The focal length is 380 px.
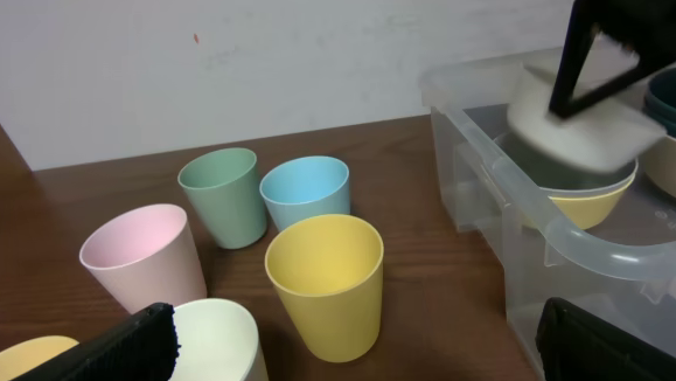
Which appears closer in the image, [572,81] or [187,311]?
[187,311]

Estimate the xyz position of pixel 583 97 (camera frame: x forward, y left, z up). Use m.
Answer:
(0.242, -0.161, 0.061)

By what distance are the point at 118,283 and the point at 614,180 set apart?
0.384 metres

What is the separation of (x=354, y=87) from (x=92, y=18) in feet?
1.215

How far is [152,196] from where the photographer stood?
509 millimetres

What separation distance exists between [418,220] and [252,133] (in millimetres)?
335

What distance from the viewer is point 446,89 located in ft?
1.168

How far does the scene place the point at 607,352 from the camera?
0.062m

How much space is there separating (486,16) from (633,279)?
1.537 feet

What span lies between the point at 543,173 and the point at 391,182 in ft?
0.582

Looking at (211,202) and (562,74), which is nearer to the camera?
(562,74)

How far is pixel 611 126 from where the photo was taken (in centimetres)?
26.0

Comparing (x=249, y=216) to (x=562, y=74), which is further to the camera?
(x=249, y=216)

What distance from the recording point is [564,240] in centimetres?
15.1

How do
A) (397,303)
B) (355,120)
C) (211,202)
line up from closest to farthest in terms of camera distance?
(397,303) → (211,202) → (355,120)

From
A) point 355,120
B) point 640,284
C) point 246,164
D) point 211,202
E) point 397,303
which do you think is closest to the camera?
point 640,284

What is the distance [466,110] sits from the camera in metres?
0.369

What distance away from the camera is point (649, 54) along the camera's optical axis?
0.633 ft

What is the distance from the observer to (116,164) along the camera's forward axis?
0.618 metres

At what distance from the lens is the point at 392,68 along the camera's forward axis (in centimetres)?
55.0

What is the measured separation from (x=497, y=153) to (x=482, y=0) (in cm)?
38.6

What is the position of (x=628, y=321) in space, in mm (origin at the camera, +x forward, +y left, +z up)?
(168, -133, -60)

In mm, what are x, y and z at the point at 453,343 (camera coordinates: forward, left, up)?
(266, -82, -108)
